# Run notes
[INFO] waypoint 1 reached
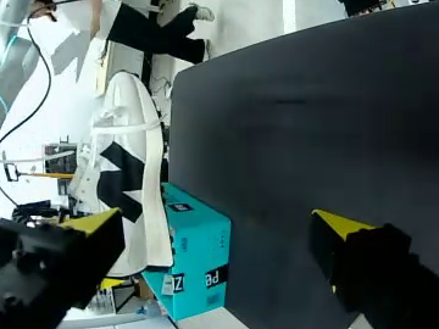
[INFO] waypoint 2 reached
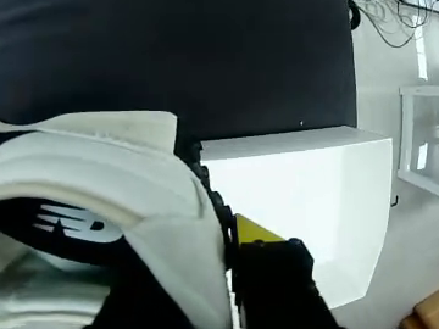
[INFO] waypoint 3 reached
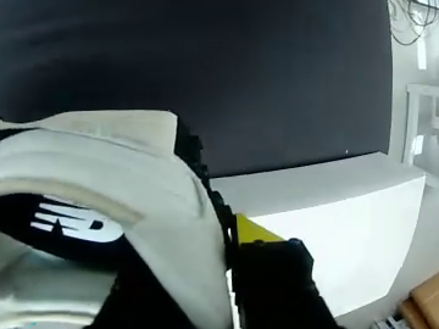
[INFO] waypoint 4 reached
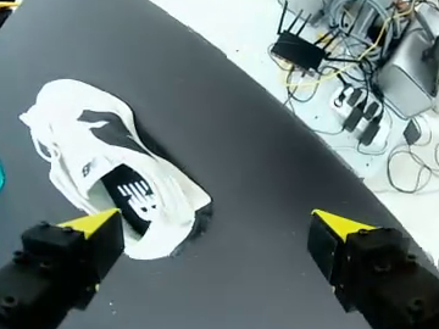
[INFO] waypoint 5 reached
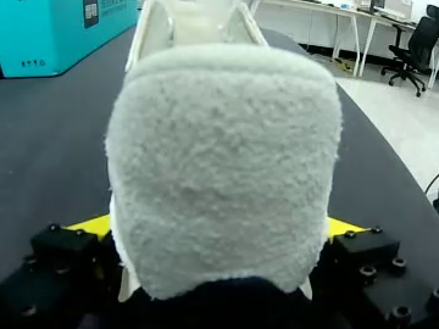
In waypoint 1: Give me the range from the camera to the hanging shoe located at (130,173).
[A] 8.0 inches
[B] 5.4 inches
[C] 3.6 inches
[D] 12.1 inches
D

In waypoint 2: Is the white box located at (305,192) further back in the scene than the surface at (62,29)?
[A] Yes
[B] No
B

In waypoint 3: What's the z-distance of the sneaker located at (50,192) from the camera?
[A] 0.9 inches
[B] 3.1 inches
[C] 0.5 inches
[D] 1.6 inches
B

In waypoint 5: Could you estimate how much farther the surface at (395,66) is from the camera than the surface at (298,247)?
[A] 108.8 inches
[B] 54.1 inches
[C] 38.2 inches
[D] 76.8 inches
A

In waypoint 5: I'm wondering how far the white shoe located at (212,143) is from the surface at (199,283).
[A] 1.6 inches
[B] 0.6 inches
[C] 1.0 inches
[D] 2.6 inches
A

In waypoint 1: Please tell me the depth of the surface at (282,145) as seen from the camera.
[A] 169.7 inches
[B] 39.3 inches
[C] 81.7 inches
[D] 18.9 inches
D

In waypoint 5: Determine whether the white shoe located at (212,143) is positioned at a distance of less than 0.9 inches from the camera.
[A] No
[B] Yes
A

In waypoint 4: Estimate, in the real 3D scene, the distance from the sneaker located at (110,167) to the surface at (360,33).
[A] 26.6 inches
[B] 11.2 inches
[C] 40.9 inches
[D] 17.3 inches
C

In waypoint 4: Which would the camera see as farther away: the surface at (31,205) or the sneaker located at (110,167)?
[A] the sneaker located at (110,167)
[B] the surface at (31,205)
B

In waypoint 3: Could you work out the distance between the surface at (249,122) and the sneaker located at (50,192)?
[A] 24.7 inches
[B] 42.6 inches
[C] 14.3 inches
C

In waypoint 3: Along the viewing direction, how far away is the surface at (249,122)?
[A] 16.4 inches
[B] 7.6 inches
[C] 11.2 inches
A

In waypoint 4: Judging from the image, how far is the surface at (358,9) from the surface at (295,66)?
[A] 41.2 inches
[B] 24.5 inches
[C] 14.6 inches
C

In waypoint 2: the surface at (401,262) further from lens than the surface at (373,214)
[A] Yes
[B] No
A

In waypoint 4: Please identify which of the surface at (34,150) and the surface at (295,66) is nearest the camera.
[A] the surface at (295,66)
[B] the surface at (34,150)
B

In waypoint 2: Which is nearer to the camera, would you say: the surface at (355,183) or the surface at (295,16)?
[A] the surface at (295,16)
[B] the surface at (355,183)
B

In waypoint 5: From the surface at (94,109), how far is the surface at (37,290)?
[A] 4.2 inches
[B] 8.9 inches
B

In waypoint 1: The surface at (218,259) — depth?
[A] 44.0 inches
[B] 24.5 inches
B

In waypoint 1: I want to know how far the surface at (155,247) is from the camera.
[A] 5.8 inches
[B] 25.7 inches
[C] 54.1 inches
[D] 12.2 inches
D

